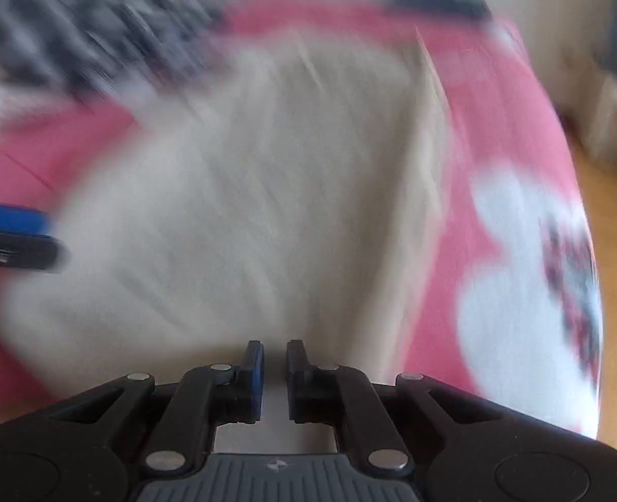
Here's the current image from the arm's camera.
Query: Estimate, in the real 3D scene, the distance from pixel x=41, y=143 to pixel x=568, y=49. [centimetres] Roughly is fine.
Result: Just about 183 centimetres.
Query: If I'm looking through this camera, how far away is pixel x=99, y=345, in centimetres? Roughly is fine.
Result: 15 centimetres, roughly.
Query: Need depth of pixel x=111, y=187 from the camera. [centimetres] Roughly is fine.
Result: About 23 centimetres from the camera.
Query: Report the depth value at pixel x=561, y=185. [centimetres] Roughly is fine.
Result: Around 28 centimetres.
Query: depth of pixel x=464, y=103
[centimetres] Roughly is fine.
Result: Somewhere near 36 centimetres.
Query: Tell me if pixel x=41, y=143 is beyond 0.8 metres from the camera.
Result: nope
